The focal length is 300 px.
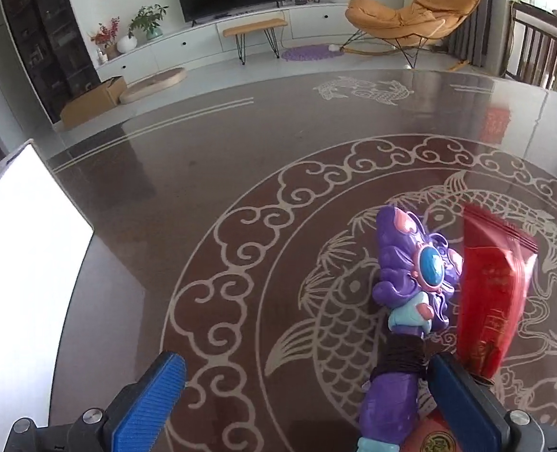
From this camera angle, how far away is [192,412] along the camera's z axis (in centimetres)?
12.3

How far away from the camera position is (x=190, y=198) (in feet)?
0.765

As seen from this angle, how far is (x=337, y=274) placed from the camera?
0.164 m

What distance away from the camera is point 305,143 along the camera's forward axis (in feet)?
0.846

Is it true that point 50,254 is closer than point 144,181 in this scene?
Yes

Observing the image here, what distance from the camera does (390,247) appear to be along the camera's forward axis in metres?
0.125

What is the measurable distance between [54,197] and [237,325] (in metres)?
0.168

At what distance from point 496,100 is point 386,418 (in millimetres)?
423

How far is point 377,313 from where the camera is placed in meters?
0.143

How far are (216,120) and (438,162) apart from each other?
239 millimetres

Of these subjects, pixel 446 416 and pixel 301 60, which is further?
pixel 301 60

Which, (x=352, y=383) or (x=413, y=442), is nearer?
(x=413, y=442)

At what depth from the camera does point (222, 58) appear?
2.263 meters

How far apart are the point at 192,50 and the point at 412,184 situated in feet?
8.666

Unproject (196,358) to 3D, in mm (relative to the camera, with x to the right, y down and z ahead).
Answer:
(-46, 70, 144)

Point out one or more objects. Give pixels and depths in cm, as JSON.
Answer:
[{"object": "purple toy", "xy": [399, 316], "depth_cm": 11.3}, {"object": "red packet", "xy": [495, 292], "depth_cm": 9.2}, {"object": "table", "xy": [215, 206], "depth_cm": 22.1}]

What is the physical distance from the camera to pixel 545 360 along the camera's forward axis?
0.100 m

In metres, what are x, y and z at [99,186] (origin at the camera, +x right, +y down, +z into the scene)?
(-0.201, -0.052, 0.288)
